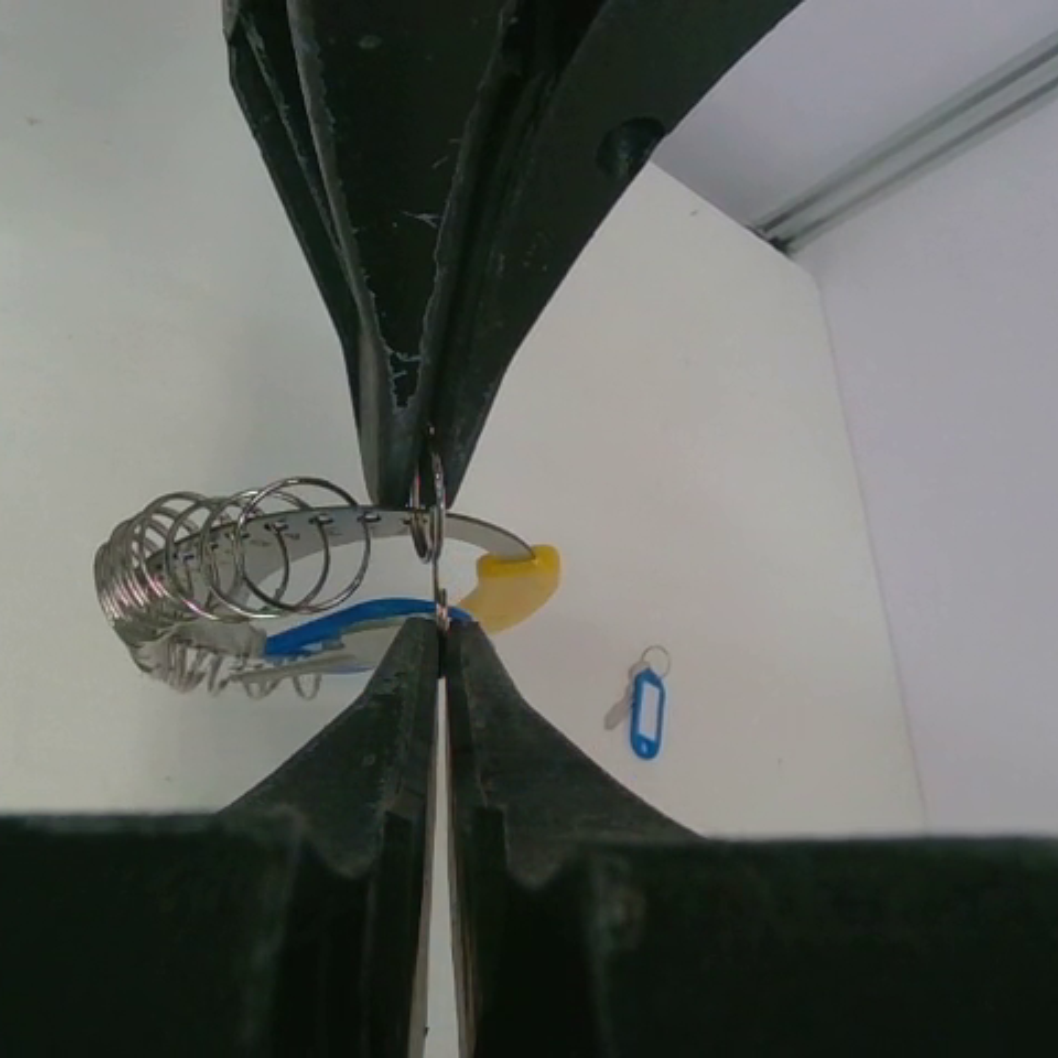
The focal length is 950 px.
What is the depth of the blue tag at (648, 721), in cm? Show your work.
Physical span: about 4.8 cm
Edge pixels: (648, 668), (648, 759)
Span in the image = 759 - 668 = 91 px
Depth = focal length * physical span / span in the image = 950 * 4.8 / 91 = 50.1 cm
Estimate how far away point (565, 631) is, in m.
0.491
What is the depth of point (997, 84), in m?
0.728
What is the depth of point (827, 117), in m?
0.768
